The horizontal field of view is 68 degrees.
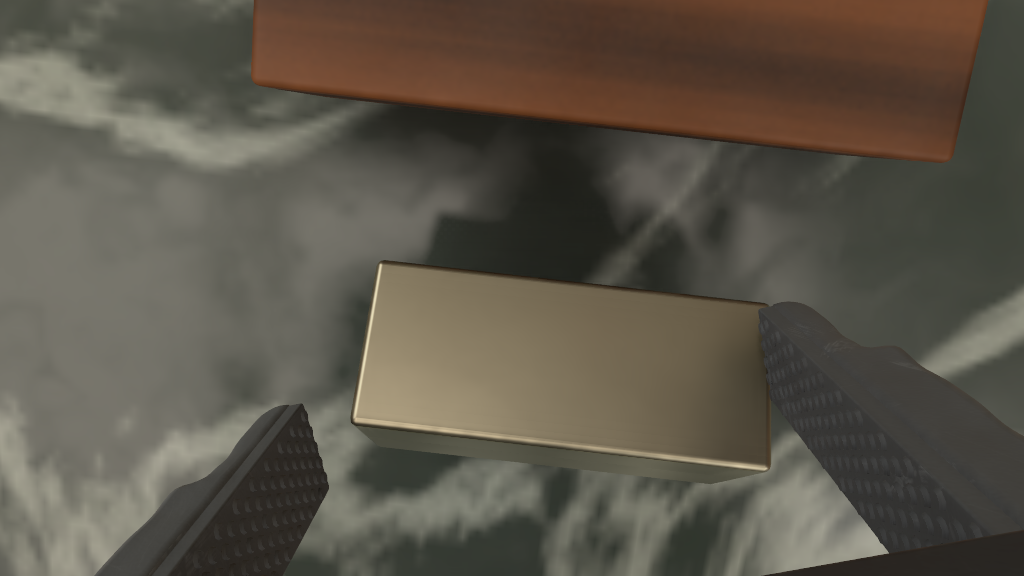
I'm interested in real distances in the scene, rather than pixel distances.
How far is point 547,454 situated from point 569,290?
0.137ft

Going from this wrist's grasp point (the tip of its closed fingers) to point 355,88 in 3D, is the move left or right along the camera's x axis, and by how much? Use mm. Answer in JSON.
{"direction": "left", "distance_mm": 40}

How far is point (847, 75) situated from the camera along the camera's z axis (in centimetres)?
16.3

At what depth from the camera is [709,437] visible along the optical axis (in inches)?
7.03

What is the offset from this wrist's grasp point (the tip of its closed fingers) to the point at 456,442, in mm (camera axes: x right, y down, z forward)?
(-19, 11, 4)

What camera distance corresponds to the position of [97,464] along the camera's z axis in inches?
10.57

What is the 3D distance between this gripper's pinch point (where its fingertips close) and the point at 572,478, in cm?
9.2

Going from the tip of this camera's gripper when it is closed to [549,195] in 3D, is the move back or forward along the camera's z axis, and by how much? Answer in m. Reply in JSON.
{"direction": "forward", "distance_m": 0.062}

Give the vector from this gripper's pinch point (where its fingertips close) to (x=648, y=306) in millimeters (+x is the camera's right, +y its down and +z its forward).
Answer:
(28, -23, 4)

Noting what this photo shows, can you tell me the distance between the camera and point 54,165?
0.247m

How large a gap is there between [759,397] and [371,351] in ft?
0.308

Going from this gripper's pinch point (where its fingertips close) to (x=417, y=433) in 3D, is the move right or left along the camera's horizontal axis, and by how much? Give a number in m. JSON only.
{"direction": "left", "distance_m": 0.028}

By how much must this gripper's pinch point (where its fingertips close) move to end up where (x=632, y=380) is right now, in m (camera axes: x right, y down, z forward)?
(0.023, -0.005, -0.001)

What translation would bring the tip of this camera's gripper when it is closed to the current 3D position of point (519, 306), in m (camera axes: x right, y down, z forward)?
(-0.004, -0.023, 0.003)

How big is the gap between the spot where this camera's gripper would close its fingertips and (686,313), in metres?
0.043

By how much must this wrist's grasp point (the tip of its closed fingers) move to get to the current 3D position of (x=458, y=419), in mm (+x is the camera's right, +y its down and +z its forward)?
(-18, 3, -6)

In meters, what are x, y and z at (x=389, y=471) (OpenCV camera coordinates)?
(-0.043, 0.065, 0.266)

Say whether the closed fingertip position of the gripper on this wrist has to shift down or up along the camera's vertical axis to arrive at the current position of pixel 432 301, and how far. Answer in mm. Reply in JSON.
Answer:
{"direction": "up", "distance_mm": 24}

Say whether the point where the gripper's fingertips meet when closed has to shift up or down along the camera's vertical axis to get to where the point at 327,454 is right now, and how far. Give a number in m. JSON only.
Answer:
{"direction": "down", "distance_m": 0.031}

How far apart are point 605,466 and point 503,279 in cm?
5.9
